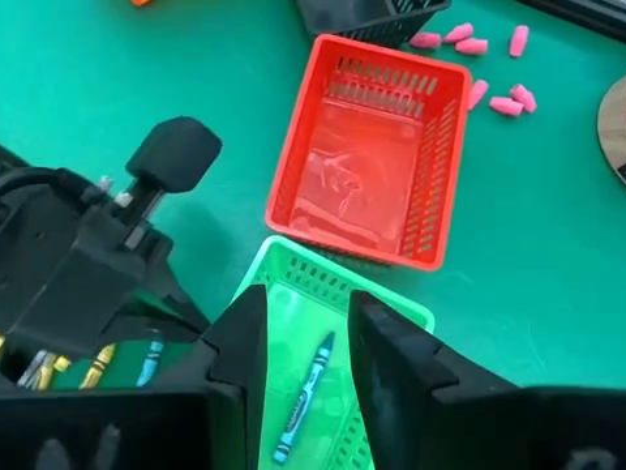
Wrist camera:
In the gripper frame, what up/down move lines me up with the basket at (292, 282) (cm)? 8.0 down
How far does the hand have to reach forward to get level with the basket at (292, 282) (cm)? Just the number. 17.6
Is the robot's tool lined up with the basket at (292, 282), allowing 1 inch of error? No.
